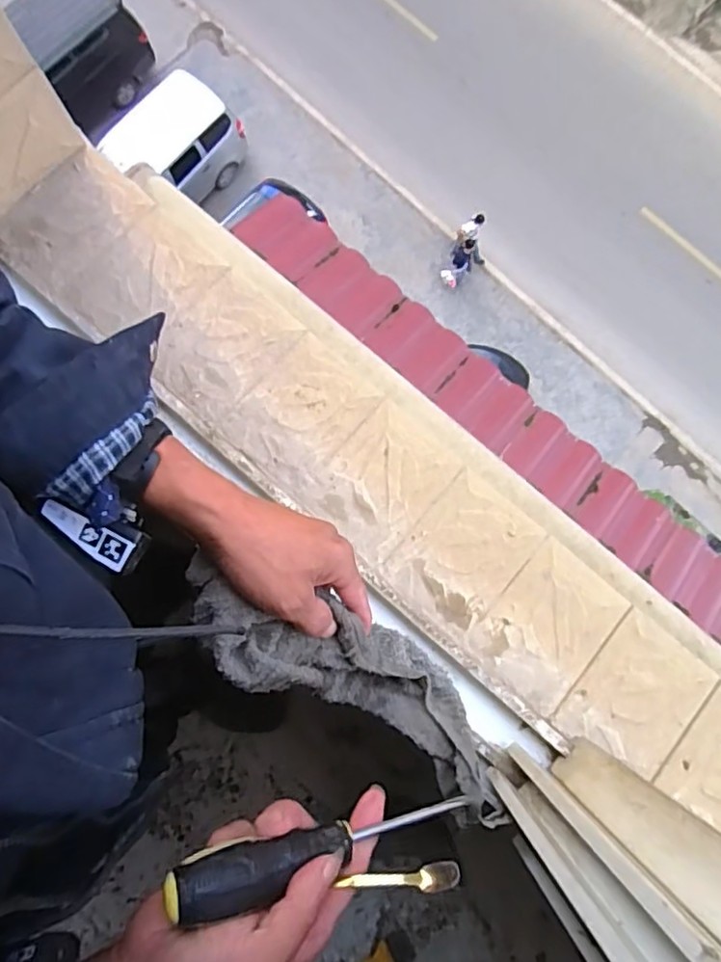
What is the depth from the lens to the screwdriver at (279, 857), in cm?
35.7
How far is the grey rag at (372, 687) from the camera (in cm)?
47.0
